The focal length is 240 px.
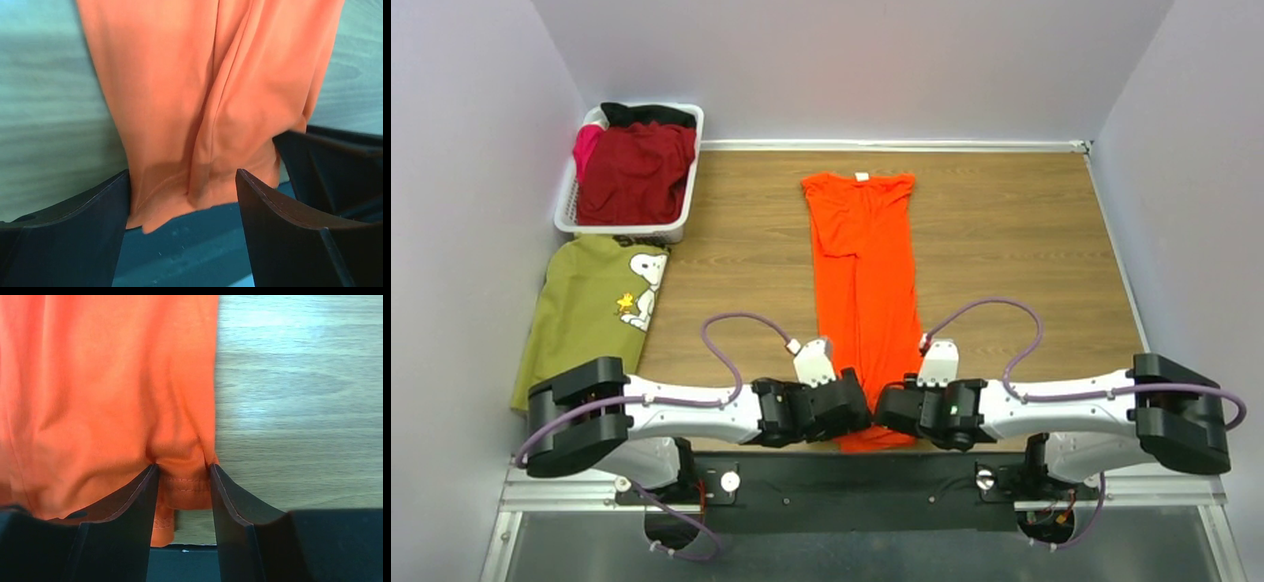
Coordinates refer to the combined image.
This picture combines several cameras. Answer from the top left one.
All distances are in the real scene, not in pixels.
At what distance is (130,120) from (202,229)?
125 mm

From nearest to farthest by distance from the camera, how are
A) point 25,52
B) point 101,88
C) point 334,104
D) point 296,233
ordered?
point 296,233 < point 25,52 < point 101,88 < point 334,104

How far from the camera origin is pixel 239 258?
0.256 metres

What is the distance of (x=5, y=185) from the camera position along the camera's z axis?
0.382 ft

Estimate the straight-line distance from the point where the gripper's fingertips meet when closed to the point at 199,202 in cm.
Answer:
3.4

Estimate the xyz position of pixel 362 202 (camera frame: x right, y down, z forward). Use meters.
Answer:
(0.104, 0.034, 0.142)

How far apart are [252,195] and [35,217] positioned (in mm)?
88

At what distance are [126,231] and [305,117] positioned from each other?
6.71 inches

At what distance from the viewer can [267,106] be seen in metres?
0.171

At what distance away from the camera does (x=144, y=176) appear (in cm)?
14.6

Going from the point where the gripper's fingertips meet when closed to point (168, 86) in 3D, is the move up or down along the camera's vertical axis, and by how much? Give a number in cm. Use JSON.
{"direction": "up", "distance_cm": 5.3}

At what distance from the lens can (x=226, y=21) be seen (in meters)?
0.133

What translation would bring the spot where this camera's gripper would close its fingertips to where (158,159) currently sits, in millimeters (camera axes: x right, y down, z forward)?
(-16, -10, -1)

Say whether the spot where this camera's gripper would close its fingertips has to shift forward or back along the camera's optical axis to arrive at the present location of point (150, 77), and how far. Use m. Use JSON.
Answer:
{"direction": "back", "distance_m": 0.025}

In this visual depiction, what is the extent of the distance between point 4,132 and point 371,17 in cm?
28.0

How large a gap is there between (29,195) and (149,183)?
0.213ft

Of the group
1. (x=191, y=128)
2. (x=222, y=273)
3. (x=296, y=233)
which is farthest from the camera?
(x=222, y=273)

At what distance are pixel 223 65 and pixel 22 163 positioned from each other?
0.121 meters

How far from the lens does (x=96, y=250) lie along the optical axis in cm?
9.7

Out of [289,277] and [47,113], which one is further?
[47,113]

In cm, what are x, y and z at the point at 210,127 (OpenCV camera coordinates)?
(1.1, -1.2, 15.0)

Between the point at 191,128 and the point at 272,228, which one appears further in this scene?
the point at 191,128

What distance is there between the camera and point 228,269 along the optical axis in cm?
25.4

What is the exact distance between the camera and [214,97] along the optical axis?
145 mm

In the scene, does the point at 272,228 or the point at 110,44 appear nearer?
the point at 272,228

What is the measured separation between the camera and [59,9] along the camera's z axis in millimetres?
99

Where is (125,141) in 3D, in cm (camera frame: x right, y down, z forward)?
(-3.8, -0.3, 13.3)
